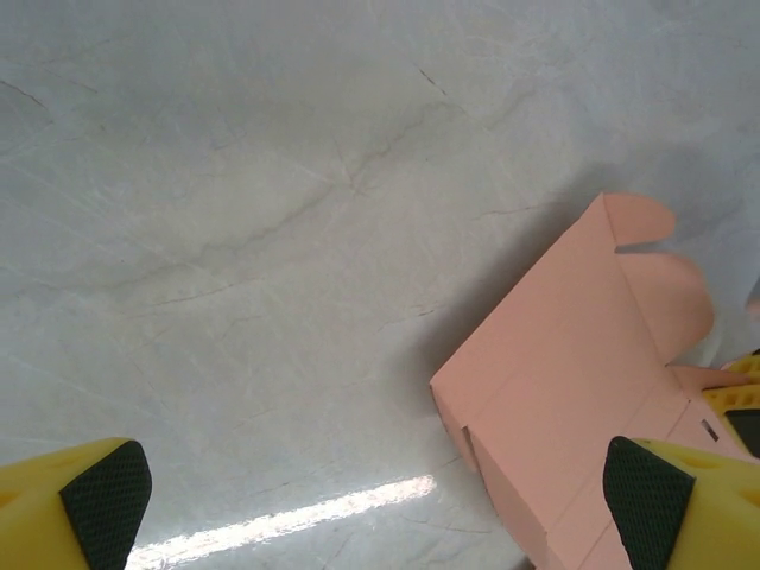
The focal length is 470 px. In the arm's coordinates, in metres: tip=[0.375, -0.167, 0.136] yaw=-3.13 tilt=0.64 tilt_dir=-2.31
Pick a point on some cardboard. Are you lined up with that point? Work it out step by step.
Cardboard: at (563, 371)
Spot straight below the gripper: (250, 369)
Offset right in the image ≈ 0.180 m
Offset up in the image ≈ -0.016 m
Image right, in the arm's axes = (cos(yaw), sin(yaw)) = (cos(-3.13), sin(-3.13)) = (-1.000, -0.012)
Image up, in the arm's axes = (-sin(yaw), cos(yaw)) = (0.012, -1.000)
Move = offset right × image right + offset up × image up = 0.180 × (-1.000, -0.012) + (-0.016) × (0.012, -1.000) = (-0.180, 0.014) m
Target = tip + move = (0.375, -0.167) + (-0.180, 0.014) = (0.195, -0.153) m
Length of the move = √((-0.180)² + 0.014²) = 0.181 m
Lined up (within 0.02 m)? 0.181 ≥ 0.02, so no
